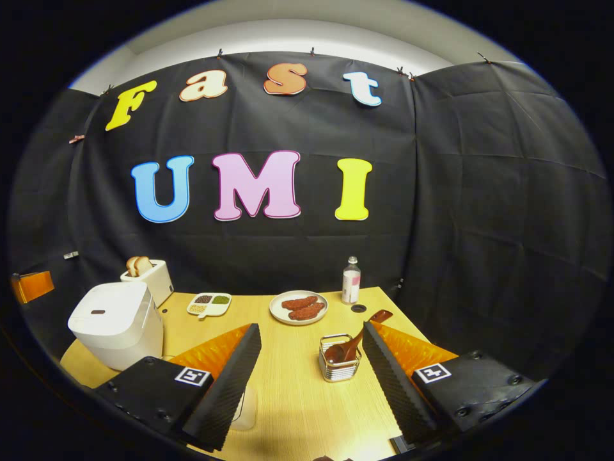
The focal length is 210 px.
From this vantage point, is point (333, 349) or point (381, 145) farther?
point (381, 145)

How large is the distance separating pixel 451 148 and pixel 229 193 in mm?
1074

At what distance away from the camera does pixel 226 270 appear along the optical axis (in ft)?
2.79

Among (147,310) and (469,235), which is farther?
(469,235)

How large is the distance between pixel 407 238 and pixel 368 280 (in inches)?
13.59

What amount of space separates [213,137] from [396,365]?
972 millimetres

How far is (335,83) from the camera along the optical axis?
828 millimetres

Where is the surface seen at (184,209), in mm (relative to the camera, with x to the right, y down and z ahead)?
(-522, -107, 761)

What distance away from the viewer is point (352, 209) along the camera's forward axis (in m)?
0.94

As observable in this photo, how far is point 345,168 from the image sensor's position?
90.1cm

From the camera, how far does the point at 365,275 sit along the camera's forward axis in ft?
3.30

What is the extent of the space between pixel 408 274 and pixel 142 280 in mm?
1277

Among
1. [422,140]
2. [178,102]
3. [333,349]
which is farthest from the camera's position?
[422,140]

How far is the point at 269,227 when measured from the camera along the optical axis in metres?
0.86

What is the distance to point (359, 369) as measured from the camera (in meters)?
0.38

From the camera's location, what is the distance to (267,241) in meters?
0.87

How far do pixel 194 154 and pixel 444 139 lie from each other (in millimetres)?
1199

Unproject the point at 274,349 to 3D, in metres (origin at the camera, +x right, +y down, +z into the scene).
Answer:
(-0.089, 0.365, 0.464)

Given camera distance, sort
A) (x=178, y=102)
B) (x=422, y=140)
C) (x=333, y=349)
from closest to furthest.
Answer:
1. (x=333, y=349)
2. (x=178, y=102)
3. (x=422, y=140)

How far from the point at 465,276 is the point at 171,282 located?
4.498 feet

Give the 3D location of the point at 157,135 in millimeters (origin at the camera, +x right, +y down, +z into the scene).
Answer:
(-697, -509, 670)

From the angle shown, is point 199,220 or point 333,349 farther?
point 199,220

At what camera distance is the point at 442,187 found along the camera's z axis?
84.2cm
